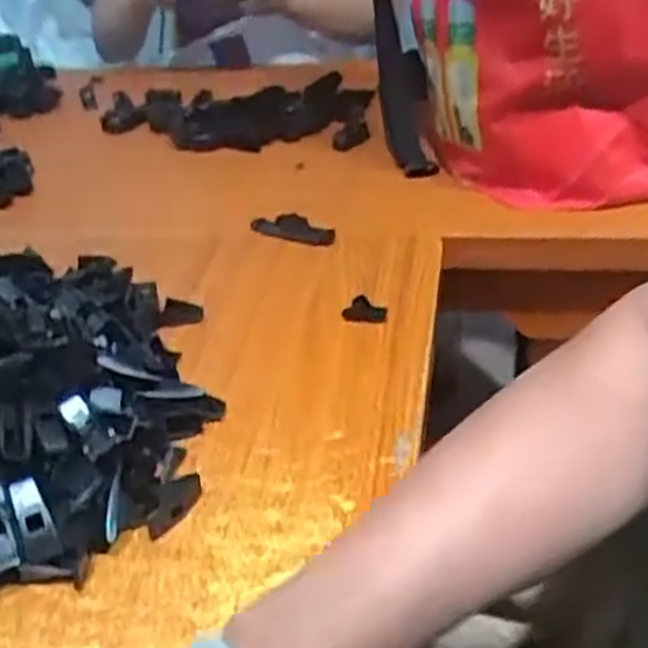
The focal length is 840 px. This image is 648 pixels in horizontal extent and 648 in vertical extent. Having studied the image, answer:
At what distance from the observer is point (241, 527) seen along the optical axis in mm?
437

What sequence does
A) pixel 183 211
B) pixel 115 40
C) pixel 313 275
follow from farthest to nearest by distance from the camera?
1. pixel 115 40
2. pixel 183 211
3. pixel 313 275

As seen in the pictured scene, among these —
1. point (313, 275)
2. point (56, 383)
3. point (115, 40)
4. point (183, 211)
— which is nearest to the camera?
point (56, 383)

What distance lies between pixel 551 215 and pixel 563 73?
115 millimetres

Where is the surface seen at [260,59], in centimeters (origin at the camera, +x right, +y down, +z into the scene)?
(-9.4, -38.9, 124.0)

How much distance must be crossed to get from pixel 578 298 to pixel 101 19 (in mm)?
967

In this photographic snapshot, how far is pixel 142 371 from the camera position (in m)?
0.509

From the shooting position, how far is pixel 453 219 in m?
0.722

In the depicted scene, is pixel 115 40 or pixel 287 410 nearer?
pixel 287 410

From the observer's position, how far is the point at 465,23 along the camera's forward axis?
2.294ft

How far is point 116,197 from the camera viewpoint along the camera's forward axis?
0.797 m

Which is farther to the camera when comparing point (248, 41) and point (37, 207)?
point (248, 41)

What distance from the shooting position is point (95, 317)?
56.1cm

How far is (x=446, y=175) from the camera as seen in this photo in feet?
2.579

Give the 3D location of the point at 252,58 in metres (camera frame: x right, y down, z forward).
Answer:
(-0.106, -0.391, 1.240)

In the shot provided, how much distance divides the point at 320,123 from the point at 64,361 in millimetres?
557

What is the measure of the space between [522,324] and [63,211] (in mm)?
432

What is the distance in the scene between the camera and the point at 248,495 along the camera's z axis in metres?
0.456

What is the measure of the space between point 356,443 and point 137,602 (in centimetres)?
15.3

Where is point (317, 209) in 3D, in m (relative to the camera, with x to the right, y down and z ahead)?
(-0.005, -0.099, 0.734)

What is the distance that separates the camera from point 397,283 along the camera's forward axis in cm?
64.6

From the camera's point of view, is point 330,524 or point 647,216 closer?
point 330,524

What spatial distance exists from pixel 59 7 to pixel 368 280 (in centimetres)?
110.2
